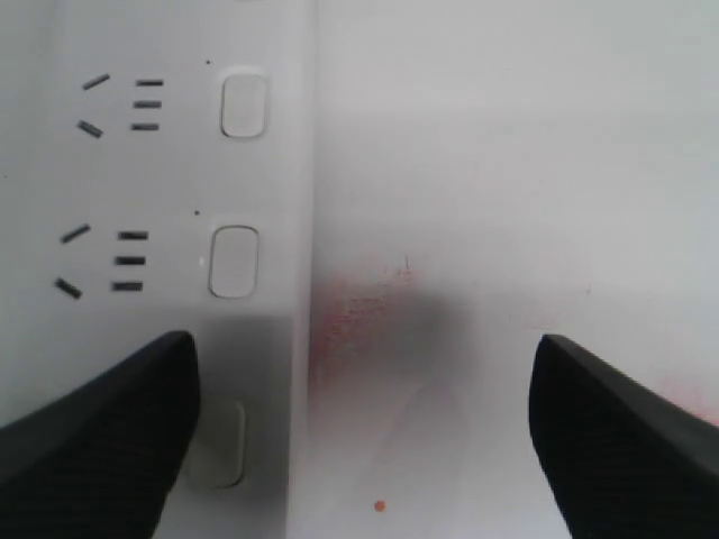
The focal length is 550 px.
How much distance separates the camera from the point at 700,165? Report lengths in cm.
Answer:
17.1 cm
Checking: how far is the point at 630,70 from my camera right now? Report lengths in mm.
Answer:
179 mm
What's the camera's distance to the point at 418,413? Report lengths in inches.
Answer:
6.2 in
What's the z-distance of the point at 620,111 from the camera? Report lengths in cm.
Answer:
17.6 cm
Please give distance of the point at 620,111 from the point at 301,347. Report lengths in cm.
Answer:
12.3 cm
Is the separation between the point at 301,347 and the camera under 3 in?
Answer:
No
